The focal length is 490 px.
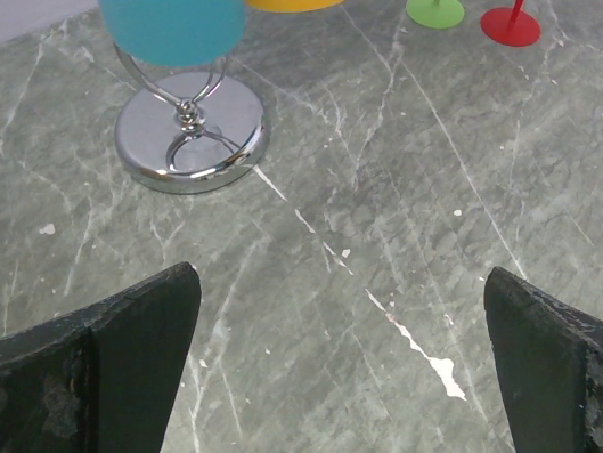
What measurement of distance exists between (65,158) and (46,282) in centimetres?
13.2

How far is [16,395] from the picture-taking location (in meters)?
0.076

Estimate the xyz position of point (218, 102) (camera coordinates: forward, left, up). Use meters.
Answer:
(0.497, 0.081, 0.123)

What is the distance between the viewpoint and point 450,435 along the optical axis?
34.5 cm

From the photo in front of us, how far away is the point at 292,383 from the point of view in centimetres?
37.2

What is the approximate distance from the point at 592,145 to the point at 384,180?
0.744 feet

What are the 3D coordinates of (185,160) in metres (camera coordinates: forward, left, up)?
(0.464, 0.104, 0.061)

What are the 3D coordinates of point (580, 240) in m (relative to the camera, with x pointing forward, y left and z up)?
(0.420, -0.254, -0.013)

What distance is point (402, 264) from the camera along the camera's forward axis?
1.373ft

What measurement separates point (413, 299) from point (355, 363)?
0.072m

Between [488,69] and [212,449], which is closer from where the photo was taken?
[212,449]

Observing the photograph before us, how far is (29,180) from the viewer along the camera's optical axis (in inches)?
18.98

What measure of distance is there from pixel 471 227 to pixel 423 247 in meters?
0.050

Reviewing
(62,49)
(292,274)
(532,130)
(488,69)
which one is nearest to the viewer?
(292,274)

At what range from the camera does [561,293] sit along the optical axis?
396mm

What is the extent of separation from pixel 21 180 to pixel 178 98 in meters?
0.164

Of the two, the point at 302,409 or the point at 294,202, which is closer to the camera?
the point at 302,409

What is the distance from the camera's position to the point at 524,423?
0.108 m

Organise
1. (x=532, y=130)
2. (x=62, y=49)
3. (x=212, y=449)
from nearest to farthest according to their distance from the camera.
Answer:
(x=212, y=449), (x=532, y=130), (x=62, y=49)

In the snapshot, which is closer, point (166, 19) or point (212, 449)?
point (166, 19)

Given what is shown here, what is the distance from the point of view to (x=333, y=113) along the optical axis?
0.514 meters

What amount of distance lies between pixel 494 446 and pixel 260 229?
254mm

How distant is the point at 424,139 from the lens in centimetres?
49.0
